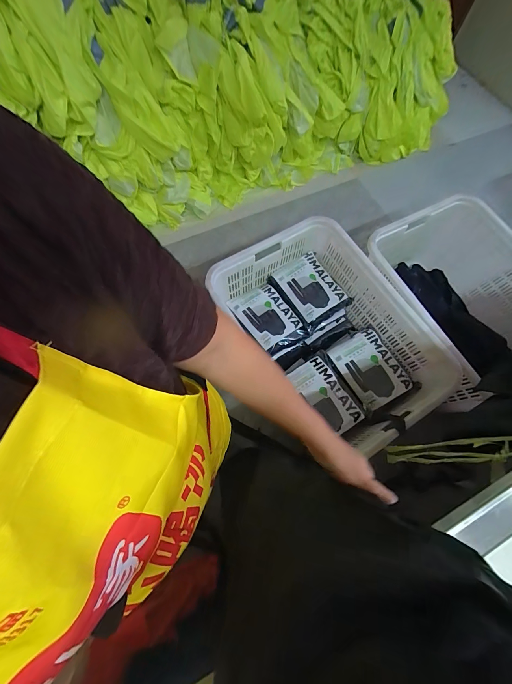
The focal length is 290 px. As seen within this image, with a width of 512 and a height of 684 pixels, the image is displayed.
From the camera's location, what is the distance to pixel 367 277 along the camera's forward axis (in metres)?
1.153

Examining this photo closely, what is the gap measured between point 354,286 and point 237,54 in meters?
1.052

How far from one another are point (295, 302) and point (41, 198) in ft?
3.673

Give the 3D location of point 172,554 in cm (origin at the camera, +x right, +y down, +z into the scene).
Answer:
(-9.6, 24.4, 33.7)

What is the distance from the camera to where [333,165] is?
5.725ft

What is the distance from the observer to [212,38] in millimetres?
1140

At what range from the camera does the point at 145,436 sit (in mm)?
204

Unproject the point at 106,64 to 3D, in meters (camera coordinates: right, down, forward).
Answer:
(-0.553, -1.024, 1.084)

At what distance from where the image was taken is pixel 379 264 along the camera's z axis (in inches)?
43.97

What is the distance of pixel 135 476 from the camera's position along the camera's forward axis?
200mm

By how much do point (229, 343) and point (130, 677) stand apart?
1274 millimetres

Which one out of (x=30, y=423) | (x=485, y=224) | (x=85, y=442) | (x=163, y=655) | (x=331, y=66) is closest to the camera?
(x=30, y=423)

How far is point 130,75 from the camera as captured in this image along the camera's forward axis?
3.604ft

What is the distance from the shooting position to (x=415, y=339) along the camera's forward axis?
1074 millimetres

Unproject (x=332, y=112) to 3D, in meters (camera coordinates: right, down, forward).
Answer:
(0.418, -1.256, 1.606)

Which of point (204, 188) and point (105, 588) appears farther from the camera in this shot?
point (204, 188)

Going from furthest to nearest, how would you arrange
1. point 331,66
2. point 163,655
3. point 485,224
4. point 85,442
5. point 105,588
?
point 331,66
point 485,224
point 163,655
point 105,588
point 85,442

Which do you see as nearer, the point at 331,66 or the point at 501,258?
the point at 501,258

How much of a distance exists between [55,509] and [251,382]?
236mm

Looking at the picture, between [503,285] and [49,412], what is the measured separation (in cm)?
169.8

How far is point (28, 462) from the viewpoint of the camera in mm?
137

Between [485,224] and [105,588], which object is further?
[485,224]

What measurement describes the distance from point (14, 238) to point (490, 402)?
847mm
